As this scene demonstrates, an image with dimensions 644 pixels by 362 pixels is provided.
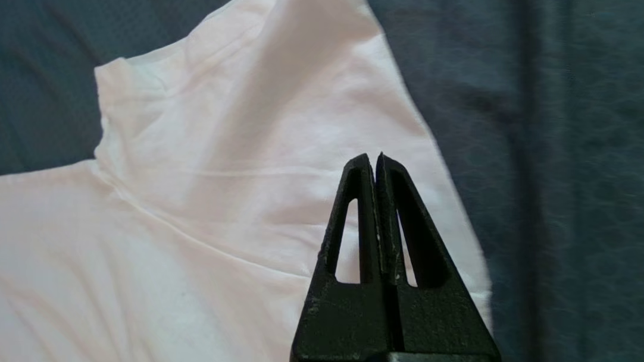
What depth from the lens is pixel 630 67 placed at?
12.2 cm

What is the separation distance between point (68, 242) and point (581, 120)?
13.26 inches

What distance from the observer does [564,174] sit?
4.86 inches

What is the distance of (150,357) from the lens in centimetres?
23.2

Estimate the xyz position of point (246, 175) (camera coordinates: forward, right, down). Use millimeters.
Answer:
(202, -39, -3)

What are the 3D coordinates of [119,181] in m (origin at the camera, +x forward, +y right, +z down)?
(0.265, -0.138, 0.000)

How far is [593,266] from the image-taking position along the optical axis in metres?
0.119

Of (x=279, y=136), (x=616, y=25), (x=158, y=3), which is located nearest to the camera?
(x=616, y=25)

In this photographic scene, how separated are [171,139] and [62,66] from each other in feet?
0.543

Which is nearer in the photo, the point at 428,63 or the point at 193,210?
the point at 428,63

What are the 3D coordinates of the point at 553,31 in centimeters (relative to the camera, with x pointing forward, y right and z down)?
(13.1, 8.3, -5.3)

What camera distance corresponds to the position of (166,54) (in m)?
0.259

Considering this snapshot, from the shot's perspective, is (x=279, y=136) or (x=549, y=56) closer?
(x=549, y=56)

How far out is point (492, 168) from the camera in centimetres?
13.6

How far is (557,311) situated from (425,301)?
2.65 inches

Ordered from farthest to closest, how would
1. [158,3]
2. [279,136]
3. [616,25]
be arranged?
[158,3]
[279,136]
[616,25]

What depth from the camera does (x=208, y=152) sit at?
0.715 ft

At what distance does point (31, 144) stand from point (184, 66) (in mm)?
199

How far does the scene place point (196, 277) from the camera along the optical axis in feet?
0.716

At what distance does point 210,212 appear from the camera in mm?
214

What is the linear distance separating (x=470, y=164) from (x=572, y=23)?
61 millimetres

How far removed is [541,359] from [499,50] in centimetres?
11.0
